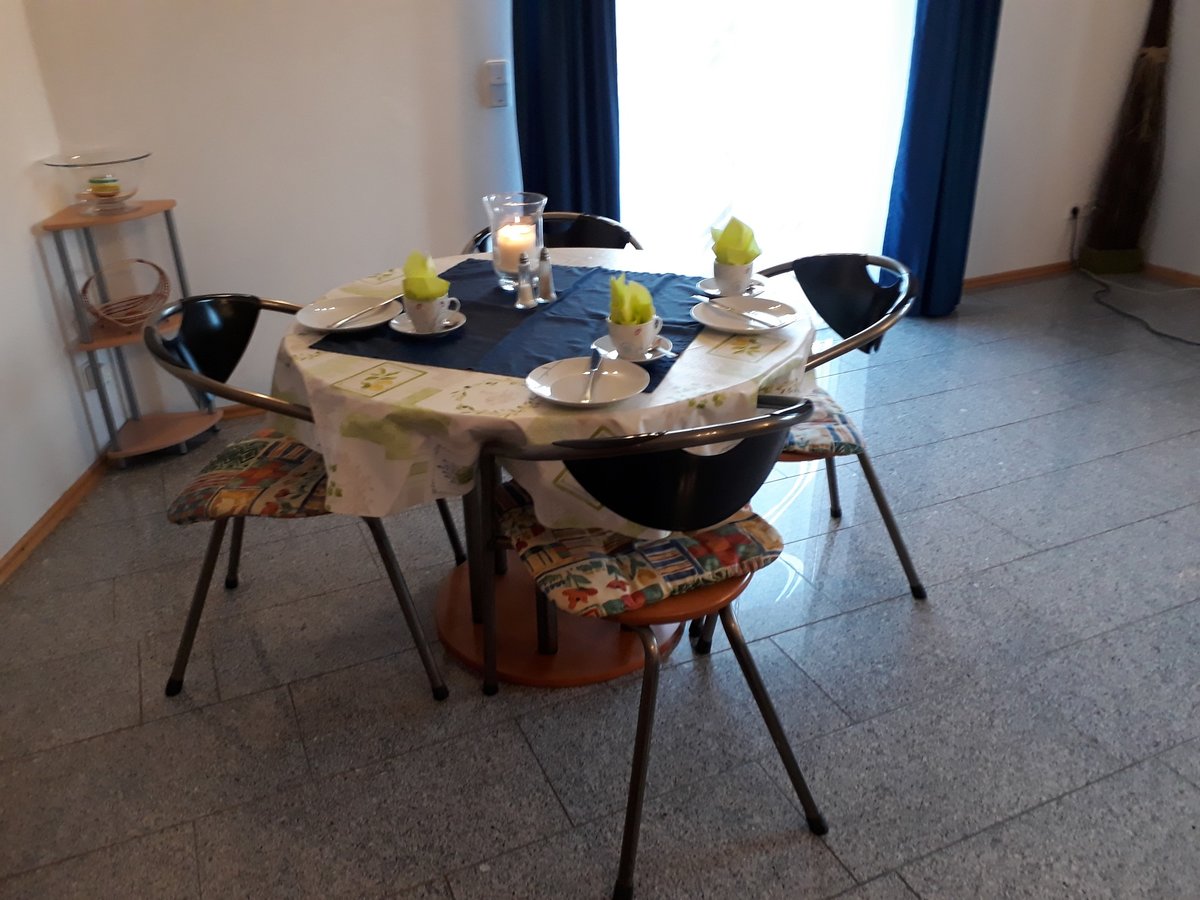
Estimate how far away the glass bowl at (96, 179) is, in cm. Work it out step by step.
Opposite edges: (41, 162), (150, 157)
Physical size ≈ 31.6 cm
Size in pixels = sqrt((150 - 41)^2 + (162 - 157)^2) = 109 px
Focal length ≈ 940 px
Depth = focal length * physical size / size in pixels = 940 * 31.6 / 109 = 272.5 cm
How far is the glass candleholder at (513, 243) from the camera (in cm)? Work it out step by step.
Opposite edges: (507, 193), (513, 291)
Physical size ≈ 21.7 cm
Size in pixels = sqrt((513 - 507)^2 + (291 - 193)^2) = 98 px
Depth = focal length * physical size / size in pixels = 940 * 21.7 / 98 = 208.1 cm
